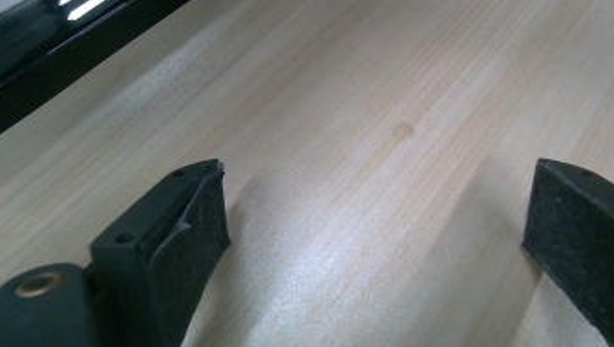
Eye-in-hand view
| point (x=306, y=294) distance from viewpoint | 9.7 centimetres |
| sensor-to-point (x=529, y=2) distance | 13.7 centimetres |
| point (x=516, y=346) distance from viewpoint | 8.8 centimetres |
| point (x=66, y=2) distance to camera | 13.2 centimetres |
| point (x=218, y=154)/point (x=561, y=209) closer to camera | point (x=561, y=209) |
